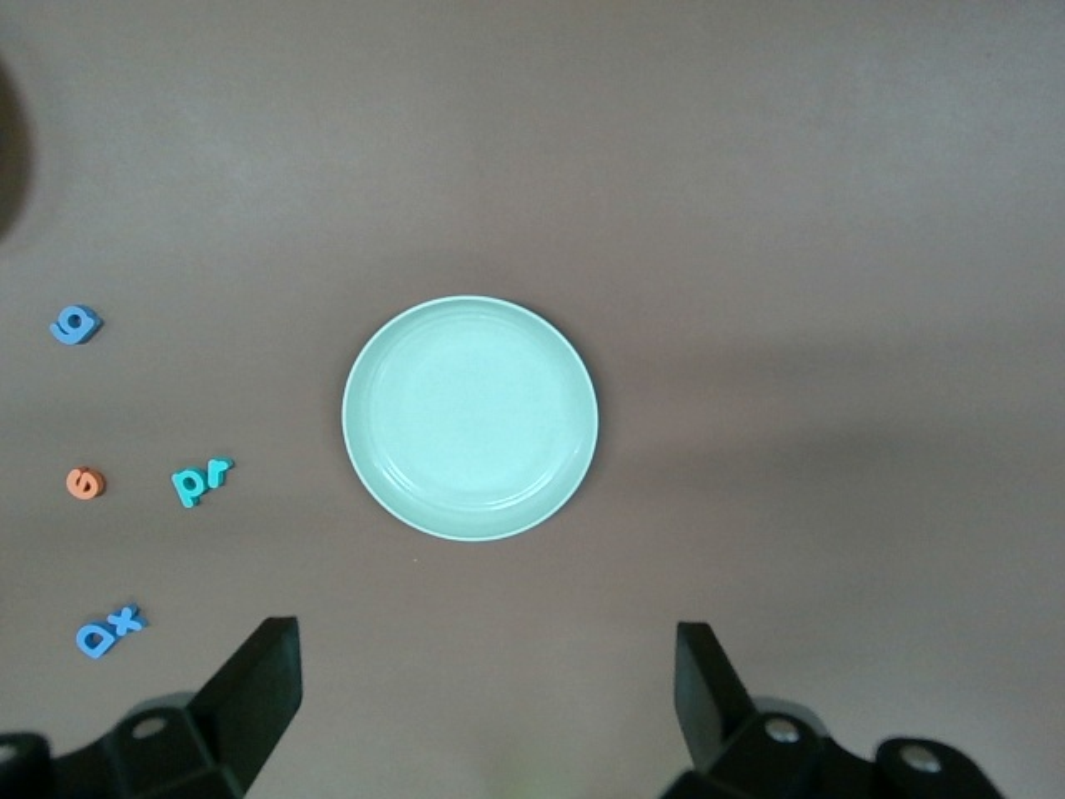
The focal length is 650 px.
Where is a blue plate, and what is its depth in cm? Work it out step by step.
Position in the image: (471, 415)
Edges: (343, 418), (596, 418)
Span in pixels = 596 − 343 = 253 px
True span ≈ 19.7 cm
Depth = focal length × true span / span in pixels = 650 × 19.7 / 253 = 50.6 cm
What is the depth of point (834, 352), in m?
0.512
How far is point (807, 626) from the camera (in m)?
0.573
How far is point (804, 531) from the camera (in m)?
0.550
